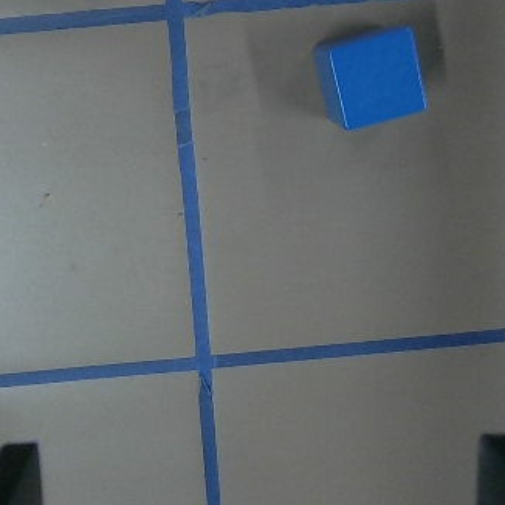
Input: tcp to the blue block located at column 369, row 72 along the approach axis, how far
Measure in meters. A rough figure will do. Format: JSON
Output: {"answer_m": 0.26}
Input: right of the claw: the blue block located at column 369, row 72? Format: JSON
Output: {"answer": true}
